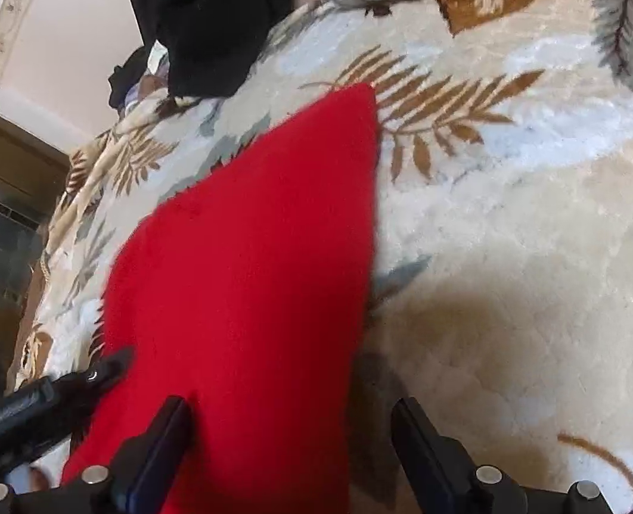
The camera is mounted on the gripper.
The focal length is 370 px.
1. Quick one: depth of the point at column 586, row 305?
10.6 cm, roughly.
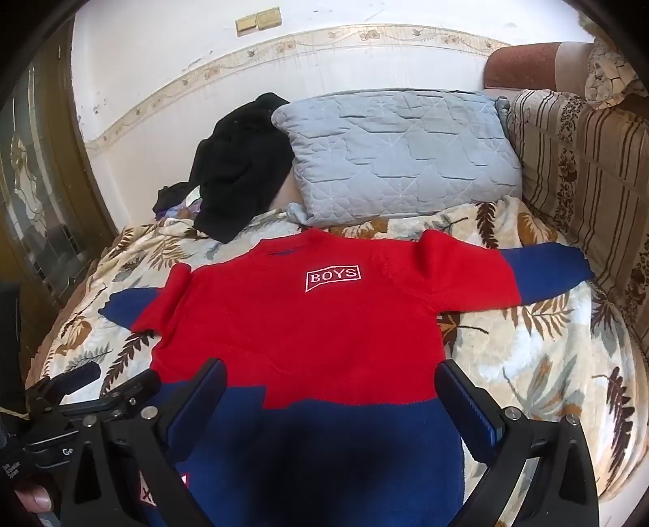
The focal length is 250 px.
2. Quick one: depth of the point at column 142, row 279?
48.3 cm, roughly.
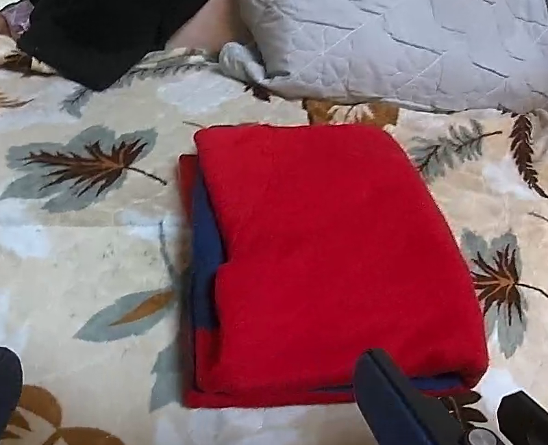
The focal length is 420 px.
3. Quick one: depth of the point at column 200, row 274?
25.1 cm, roughly.
